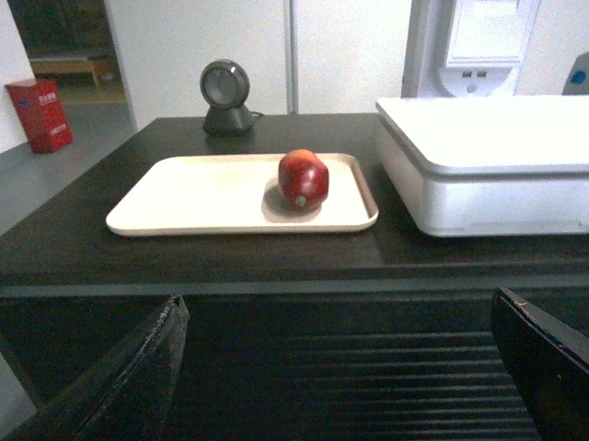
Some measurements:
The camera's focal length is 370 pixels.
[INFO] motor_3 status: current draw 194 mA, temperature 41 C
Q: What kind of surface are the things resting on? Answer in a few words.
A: A black tabletop-like surface
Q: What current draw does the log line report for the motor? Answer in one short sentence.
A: The log reports a current draw of 194 mA.
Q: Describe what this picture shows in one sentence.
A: A dark red, round fruit-like object sits on a pale tray on a black surface, with a large white container to the right and dark gripper fingers at the bottom corners.
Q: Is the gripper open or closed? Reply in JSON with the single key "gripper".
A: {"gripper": "open"}
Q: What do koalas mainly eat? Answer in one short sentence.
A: Koalas mainly eat eucalyptus leaves.
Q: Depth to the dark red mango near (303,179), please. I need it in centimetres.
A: It's 40.5 cm away.
